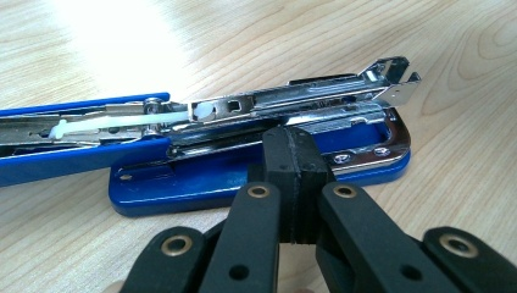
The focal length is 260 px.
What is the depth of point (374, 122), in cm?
11.3
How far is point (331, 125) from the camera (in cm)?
10.8
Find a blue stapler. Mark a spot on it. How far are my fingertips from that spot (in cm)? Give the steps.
Where the fingertips would meet: pixel (282, 161), depth ~ 11.2 cm
Blue stapler: pixel (178, 149), depth ~ 9.9 cm
Ahead = object depth - fingertip depth = 9.9 - 11.2 = -1.3 cm
Right of the fingertips ~ -4.0 cm
Down from the fingertips ~ -0.5 cm
Straight-line distance = sqrt(ahead**2 + right**2 + down**2) = sqrt((-1.3)**2 + (-4.0)**2 + (-0.5)**2) = 4.2 cm
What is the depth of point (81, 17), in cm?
19.1
